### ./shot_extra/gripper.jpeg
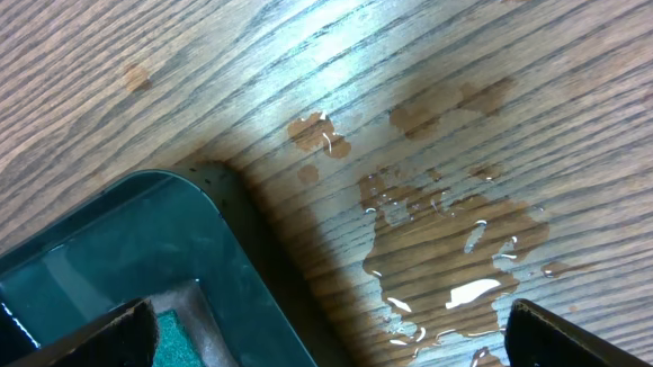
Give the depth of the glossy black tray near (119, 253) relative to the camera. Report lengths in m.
The camera is separated from the glossy black tray near (119, 253) by 0.19 m.
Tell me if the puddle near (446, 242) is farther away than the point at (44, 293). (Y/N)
N
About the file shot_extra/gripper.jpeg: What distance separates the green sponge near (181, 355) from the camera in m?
The camera's distance to the green sponge near (181, 355) comes out to 0.17 m.
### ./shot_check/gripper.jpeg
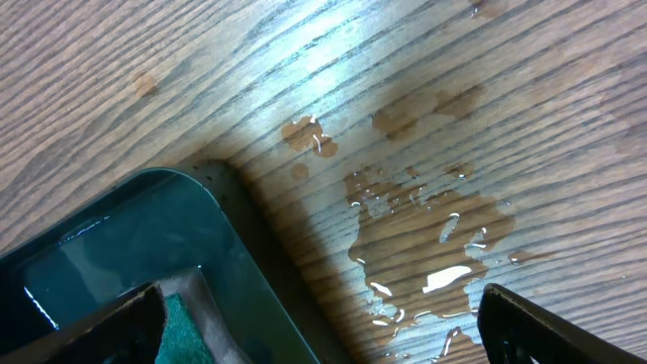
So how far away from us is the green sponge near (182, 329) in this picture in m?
The estimated depth of the green sponge near (182, 329) from the camera is 0.17 m.
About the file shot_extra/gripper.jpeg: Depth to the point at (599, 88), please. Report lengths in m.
The point at (599, 88) appears at a camera distance of 0.14 m.
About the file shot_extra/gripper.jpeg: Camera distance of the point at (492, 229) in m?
Measured from the camera, the point at (492, 229) is 0.16 m away.
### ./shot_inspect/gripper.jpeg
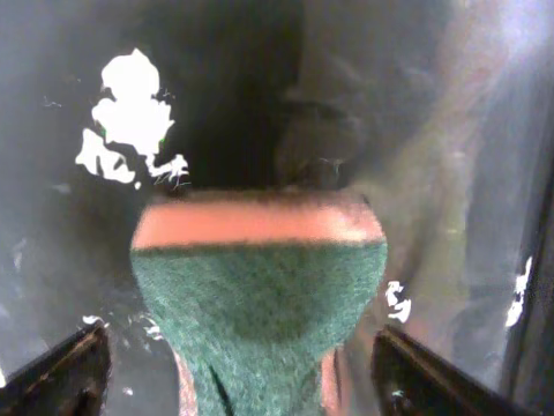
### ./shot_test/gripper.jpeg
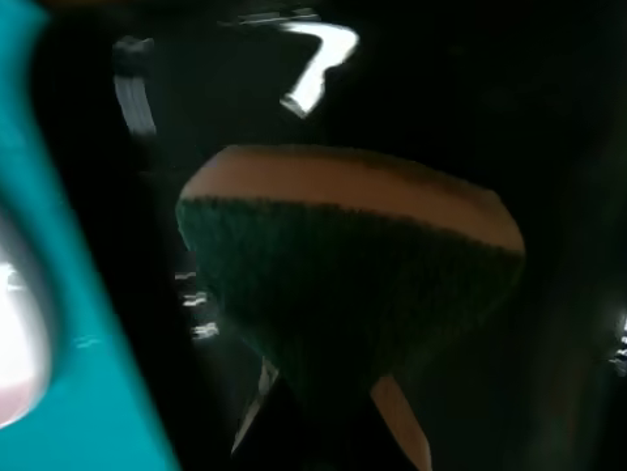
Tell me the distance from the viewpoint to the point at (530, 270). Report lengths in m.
Along the camera's viewing axis, the point at (530, 270) is 0.15 m out.
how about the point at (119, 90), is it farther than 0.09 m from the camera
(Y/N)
Y
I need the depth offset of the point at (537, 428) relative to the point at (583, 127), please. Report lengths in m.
The depth of the point at (537, 428) exceeds that of the point at (583, 127) by 0.06 m.
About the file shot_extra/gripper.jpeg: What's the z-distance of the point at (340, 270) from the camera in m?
The estimated depth of the point at (340, 270) from the camera is 0.18 m.
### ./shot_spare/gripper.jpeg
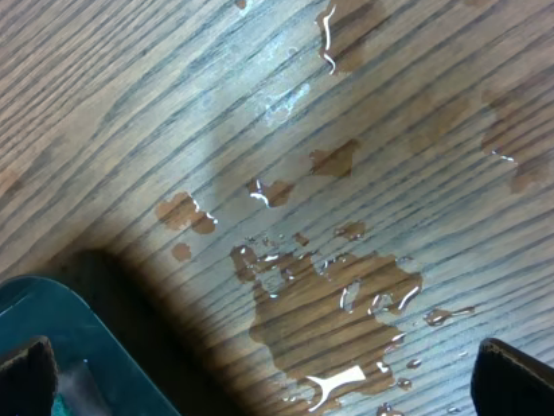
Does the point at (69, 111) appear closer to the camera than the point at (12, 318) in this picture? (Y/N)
Y
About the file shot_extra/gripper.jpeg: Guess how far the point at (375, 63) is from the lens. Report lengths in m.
The range from the camera to the point at (375, 63) is 0.15 m.
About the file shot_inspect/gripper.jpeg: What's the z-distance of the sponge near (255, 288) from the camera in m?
The estimated depth of the sponge near (255, 288) from the camera is 0.08 m.
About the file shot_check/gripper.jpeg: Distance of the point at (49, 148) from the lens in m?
Looking through the camera, the point at (49, 148) is about 0.18 m away.
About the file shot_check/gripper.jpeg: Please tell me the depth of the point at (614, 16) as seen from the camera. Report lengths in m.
The photo places the point at (614, 16) at a depth of 0.13 m.
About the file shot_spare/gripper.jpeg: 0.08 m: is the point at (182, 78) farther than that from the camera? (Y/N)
Y
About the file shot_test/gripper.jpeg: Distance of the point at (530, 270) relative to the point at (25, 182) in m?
The distance from the point at (25, 182) to the point at (530, 270) is 0.20 m.
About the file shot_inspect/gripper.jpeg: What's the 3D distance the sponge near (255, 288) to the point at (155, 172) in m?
In the real scene, the sponge near (255, 288) and the point at (155, 172) are separated by 0.04 m, point to point.
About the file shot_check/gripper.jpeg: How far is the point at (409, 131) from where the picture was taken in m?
The point at (409, 131) sits 0.15 m from the camera.
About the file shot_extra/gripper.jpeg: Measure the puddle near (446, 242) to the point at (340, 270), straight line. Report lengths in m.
As the crow flies, the puddle near (446, 242) to the point at (340, 270) is 0.05 m.
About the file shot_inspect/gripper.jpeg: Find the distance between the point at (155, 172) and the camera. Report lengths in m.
Measured from the camera, the point at (155, 172) is 0.09 m away.
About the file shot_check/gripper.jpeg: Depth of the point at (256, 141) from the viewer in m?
The depth of the point at (256, 141) is 0.16 m.
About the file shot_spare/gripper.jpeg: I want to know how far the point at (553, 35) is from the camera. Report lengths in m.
From where the picture was taken, the point at (553, 35) is about 0.16 m away.
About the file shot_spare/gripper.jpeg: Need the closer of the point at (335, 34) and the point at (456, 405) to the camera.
In the depth comparison of the point at (335, 34) and the point at (456, 405), the closer one is the point at (335, 34).
